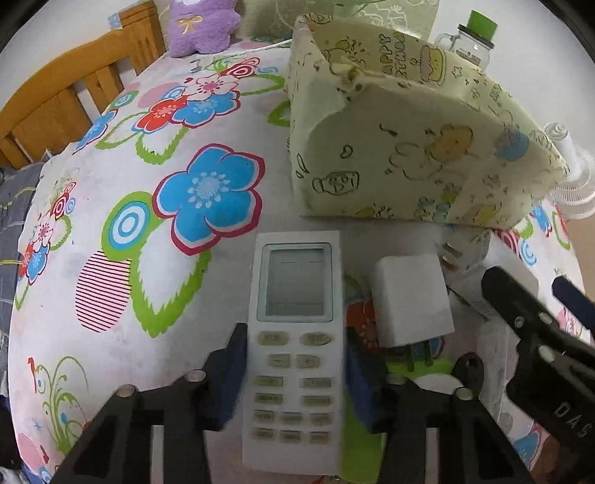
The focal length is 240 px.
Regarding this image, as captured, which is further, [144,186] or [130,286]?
[144,186]

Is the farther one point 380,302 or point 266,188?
point 266,188

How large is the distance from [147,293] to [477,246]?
0.205m

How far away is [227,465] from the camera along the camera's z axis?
0.085 meters

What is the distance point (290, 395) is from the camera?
8.8cm

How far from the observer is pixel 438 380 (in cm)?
9.0

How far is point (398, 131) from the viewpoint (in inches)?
3.51

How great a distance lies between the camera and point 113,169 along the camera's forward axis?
17.3cm

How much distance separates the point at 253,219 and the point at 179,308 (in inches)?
2.83

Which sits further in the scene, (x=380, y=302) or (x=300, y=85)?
(x=380, y=302)

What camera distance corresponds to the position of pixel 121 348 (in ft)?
0.358

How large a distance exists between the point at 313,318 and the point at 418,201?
9.6 cm

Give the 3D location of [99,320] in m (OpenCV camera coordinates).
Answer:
(-0.130, 0.048, 0.114)

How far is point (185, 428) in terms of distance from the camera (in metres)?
0.047

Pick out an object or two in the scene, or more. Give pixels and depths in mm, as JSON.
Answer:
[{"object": "white remote", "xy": [297, 347], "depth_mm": 99}]

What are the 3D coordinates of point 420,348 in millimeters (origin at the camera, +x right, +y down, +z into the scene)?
(69, 57, 113)

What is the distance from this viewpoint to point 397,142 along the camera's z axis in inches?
3.73

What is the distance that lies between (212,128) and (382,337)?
21.4 centimetres
